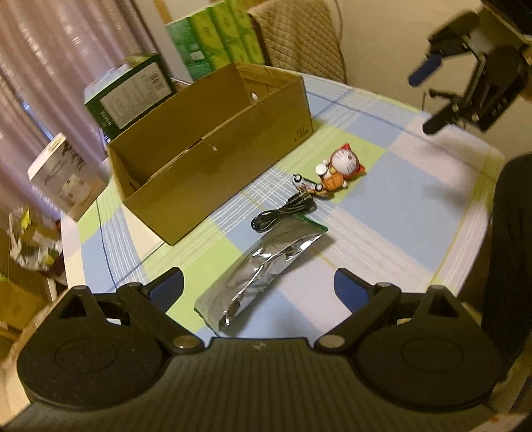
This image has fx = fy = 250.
[request] need width of the crumpled silver foil pouch
[reply] Approximately 1.8 inches.
[request] Is the crumpled silver foil pouch farther from the camera than the small dark toy, or is it the other way around?
[reply] The small dark toy.
[request] How far from the camera would you say the open brown cardboard box is?
[reply] Approximately 13.1 inches.
[request] I need the actual distance from the crumpled silver foil pouch at pixel (262,272) to the open brown cardboard box at pixel (213,153), not the on-screen one.
[reply] Approximately 6.9 inches.
